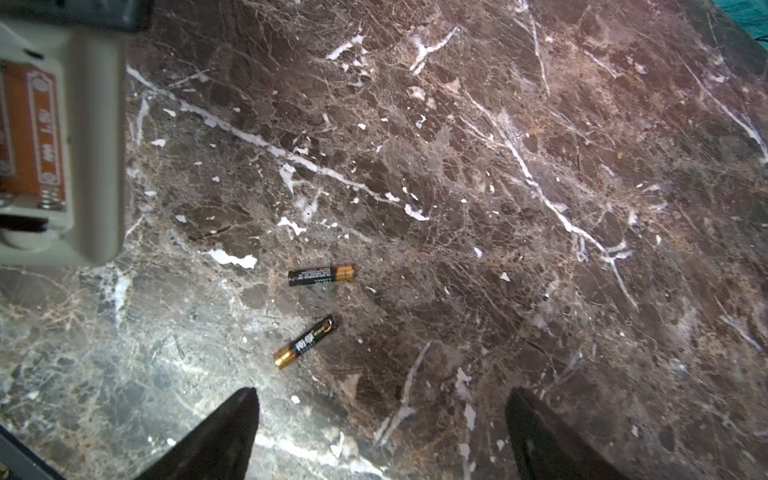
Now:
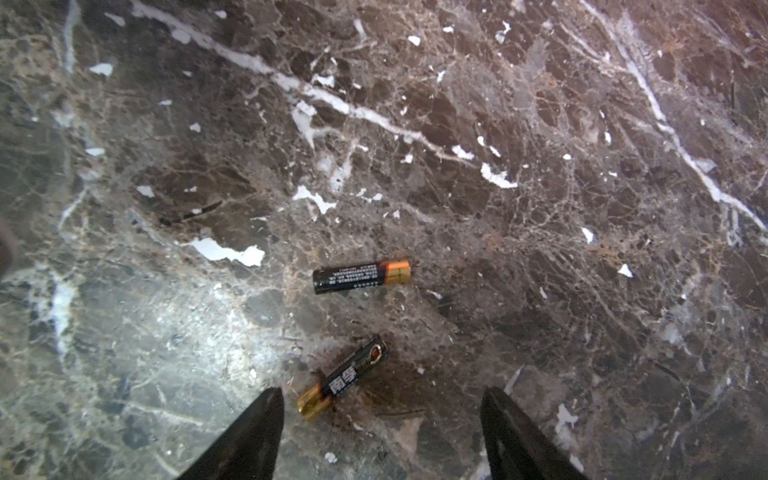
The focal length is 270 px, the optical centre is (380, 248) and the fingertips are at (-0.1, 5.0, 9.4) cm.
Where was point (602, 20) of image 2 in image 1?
[488, 114]
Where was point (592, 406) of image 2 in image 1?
[482, 370]
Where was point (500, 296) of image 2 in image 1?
[416, 291]
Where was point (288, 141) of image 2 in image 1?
[276, 188]
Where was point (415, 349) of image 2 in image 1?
[356, 326]
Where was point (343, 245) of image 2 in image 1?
[310, 256]
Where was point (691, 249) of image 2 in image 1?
[552, 263]
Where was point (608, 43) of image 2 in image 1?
[491, 128]
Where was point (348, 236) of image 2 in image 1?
[313, 249]
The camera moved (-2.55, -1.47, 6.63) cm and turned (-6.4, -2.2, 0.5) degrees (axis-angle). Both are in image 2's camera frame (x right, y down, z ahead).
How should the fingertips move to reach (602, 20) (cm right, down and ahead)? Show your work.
In image 1: (488, 114)
Lens distortion: small
Without the rotation = (488, 114) rotated by (6.4, 2.2, -0.5) degrees = (507, 70)
Parallax in x = 507 - 602 = -95 px
Pixels from centre = 507 - 380 = 127 px
Depth = (focal length * move right - pixels from centre * move ahead) / parallax = (270 * (-2.55) - 127 * 6.63) / (-95) = (-688.5 - 842.01) / (-95) = -1530.51 / (-95) = 16.1 cm
Right of the camera ~ 13.2 cm
Down from the camera ~ -12.8 cm
Offset = (right, down, depth) - fingertips = (13.2, -12.8, 16.1) - (-0.1, 5.0, 9.4) = (13.3, -17.8, 6.7) cm
Between the fingers? no
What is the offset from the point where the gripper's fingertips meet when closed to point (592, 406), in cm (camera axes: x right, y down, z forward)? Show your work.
In image 1: (482, 370)
Lens distortion: small
Without the rotation = (482, 370) rotated by (6.4, 2.2, -0.5) degrees = (490, 336)
Parallax in x = 490 - 592 = -102 px
Pixels from centre = 490 - 380 = 110 px
Depth = (focal length * move right - pixels from centre * move ahead) / parallax = (270 * (-2.55) - 110 * 6.63) / (-102) = (-688.5 - 729.3) / (-102) = -1417.8 / (-102) = 13.9 cm
Right of the camera ~ 11.0 cm
Down from the camera ~ 7.6 cm
Offset = (right, down, depth) - fingertips = (11.0, 7.6, 13.9) - (-0.1, 5.0, 9.4) = (11.1, 2.6, 4.5) cm
Between the fingers? no
